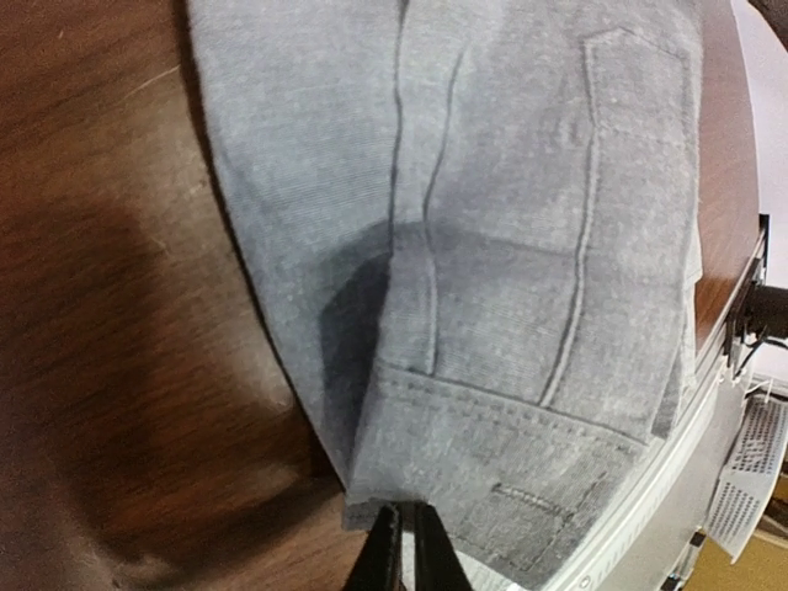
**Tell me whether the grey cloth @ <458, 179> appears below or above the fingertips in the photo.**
above

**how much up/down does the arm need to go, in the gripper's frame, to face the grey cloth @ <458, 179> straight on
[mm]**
76 up

